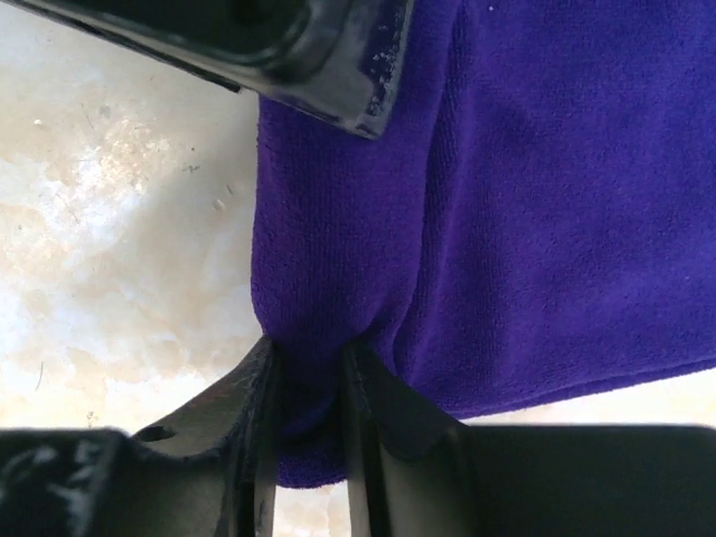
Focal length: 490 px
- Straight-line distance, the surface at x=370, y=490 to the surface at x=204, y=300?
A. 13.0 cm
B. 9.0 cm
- B
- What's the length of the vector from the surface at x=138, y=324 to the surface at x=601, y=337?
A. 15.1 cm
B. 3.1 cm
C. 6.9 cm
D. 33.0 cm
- A
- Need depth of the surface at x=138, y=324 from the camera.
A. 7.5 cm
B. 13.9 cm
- B
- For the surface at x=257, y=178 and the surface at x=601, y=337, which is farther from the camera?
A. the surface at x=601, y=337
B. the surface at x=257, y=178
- A
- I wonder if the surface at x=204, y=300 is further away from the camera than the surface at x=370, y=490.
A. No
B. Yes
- B
